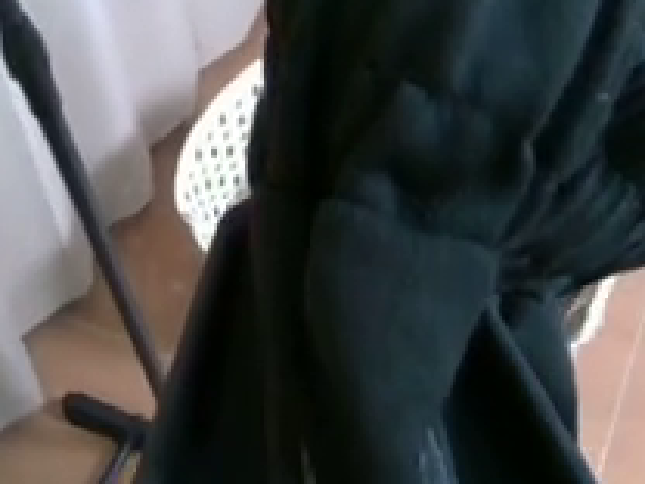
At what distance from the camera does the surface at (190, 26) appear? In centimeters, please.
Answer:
From the viewpoint of this photo, the surface at (190, 26) is 164.2 cm away.
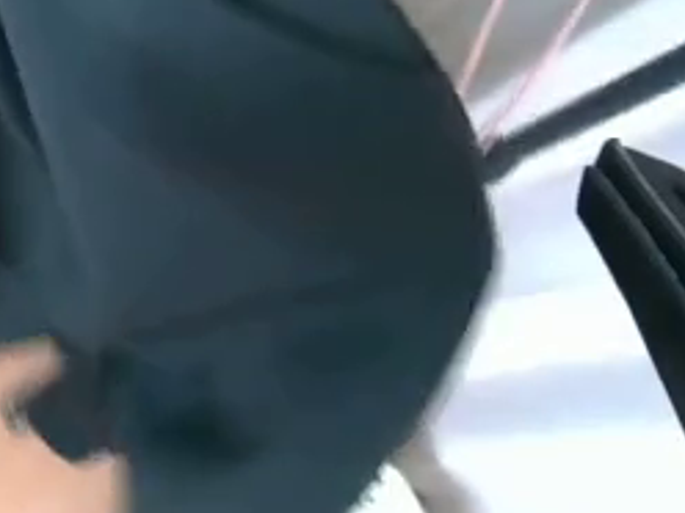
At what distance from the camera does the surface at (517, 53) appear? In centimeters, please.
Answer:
From the viewpoint of this photo, the surface at (517, 53) is 87.6 cm away.
